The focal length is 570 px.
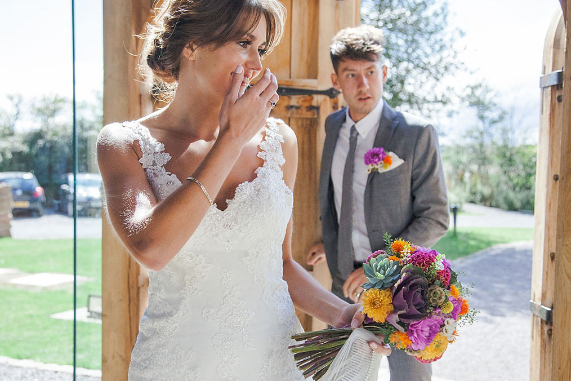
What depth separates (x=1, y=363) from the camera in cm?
489

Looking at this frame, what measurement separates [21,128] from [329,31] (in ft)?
11.0

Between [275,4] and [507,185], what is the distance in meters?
12.9

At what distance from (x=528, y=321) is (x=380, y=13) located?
18.4 ft

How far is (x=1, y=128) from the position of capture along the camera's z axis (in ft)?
17.3

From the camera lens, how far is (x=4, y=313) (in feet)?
20.3

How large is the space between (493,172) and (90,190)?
11.7 meters

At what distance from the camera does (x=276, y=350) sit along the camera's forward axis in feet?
4.79

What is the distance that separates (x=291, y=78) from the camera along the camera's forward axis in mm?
3109

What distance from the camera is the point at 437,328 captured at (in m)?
1.37

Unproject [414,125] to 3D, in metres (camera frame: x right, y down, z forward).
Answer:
(0.60, -0.30, 2.66)

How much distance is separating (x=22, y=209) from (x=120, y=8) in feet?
13.1

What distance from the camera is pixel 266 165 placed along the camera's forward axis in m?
1.56

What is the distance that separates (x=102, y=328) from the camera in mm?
2655

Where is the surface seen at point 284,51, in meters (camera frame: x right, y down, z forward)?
(0.00, -0.75, 3.12)

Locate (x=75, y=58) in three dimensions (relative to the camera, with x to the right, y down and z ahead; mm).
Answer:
(-852, -534, 2339)

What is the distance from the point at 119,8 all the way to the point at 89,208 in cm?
90

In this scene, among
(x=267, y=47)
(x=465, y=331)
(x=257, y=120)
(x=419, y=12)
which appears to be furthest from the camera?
(x=419, y=12)

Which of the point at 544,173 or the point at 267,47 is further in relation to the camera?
the point at 544,173

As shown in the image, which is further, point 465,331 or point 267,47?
point 465,331

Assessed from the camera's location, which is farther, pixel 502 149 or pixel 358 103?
pixel 502 149

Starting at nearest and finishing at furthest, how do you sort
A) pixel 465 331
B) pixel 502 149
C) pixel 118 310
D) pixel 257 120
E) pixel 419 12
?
pixel 257 120 → pixel 118 310 → pixel 465 331 → pixel 419 12 → pixel 502 149

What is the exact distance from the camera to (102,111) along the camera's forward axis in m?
2.59
